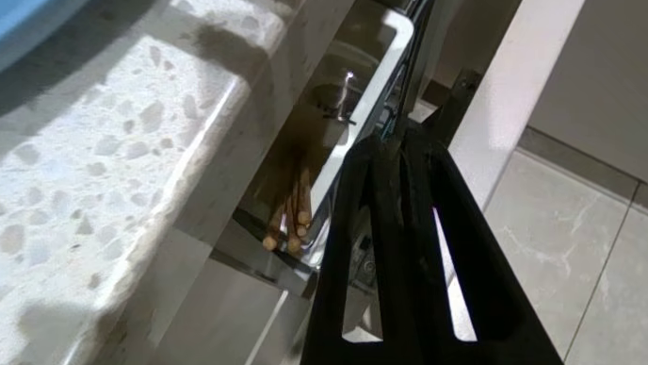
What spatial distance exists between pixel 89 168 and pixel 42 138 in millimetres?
11

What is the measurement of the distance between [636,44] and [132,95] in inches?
23.24

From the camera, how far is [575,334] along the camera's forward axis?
0.918m

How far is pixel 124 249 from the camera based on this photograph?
11.7 centimetres

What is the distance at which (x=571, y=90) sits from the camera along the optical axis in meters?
0.723

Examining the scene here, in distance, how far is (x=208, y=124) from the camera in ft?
0.402

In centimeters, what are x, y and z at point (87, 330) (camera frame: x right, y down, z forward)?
(-4.3, 2.7, 11.4)

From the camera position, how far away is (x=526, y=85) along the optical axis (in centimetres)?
19.1

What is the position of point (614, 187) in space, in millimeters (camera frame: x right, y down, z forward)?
(454, 7, 937)

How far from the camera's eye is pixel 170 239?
0.401ft

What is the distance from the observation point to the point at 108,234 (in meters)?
0.118

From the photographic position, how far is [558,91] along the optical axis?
29.00 inches

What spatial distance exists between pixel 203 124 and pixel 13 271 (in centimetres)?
4.4

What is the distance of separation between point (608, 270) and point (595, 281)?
27 millimetres

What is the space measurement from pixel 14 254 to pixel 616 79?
673 millimetres

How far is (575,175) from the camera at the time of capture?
945 mm

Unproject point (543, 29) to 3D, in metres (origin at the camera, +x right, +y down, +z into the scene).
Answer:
(0.072, -0.050, 0.197)
